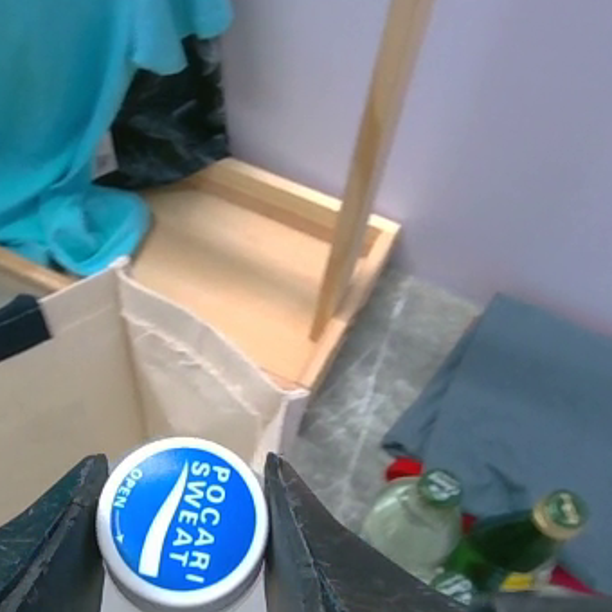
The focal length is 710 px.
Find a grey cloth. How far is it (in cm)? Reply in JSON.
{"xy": [542, 404], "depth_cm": 60.4}
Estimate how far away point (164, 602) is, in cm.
11.7
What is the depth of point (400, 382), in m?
0.677
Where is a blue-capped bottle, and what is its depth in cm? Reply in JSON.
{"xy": [182, 517], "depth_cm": 12.3}
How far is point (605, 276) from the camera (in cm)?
62.3
